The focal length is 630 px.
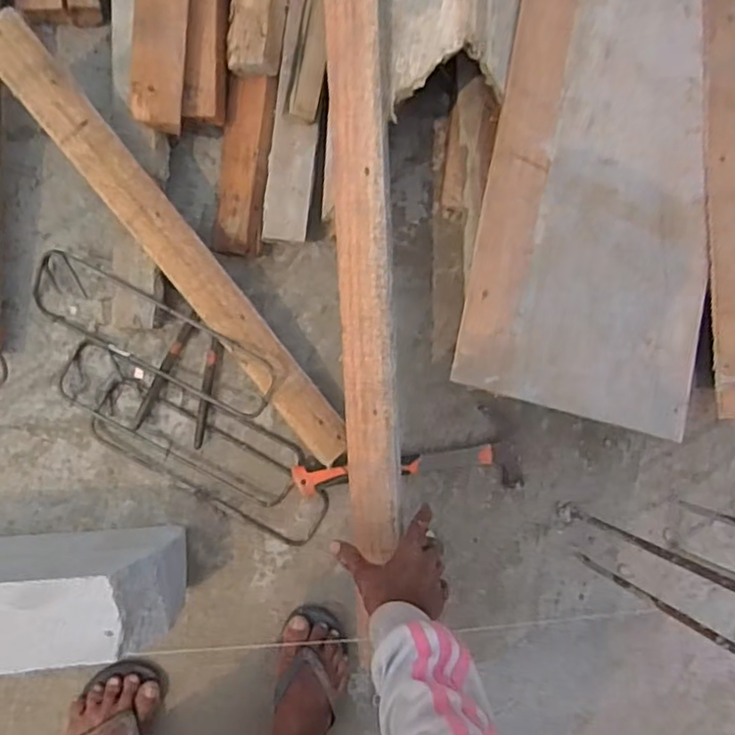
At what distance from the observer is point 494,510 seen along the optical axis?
0.95 meters

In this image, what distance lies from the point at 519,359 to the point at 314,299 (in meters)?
0.31

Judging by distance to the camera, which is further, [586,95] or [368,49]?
[586,95]

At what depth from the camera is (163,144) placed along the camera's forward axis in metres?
0.80

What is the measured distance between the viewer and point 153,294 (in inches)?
31.47

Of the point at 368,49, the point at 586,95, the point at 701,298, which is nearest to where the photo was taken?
the point at 368,49

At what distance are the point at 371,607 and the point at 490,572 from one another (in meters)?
0.37

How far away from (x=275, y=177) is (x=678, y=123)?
0.53 metres

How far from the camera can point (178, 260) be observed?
76.6cm

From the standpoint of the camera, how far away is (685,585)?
1003 millimetres

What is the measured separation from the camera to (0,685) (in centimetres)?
81.5

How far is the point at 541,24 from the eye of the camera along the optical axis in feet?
2.44

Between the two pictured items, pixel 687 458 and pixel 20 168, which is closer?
pixel 20 168

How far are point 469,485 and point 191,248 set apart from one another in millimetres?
522

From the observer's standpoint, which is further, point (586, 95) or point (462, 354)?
point (586, 95)

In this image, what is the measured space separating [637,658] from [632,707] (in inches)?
3.34

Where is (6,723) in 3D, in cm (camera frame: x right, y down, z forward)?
(-49.2, 48.5, 81.4)

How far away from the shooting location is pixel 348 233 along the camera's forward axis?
692mm

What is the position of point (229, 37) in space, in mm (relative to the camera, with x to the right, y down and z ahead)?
(-179, -421, 804)

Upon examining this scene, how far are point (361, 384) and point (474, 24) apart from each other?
39.5cm

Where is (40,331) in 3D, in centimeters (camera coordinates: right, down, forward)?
(-44.6, -4.7, 82.8)

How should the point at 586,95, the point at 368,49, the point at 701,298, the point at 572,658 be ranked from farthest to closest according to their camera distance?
the point at 572,658, the point at 701,298, the point at 586,95, the point at 368,49

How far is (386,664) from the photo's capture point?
554 mm
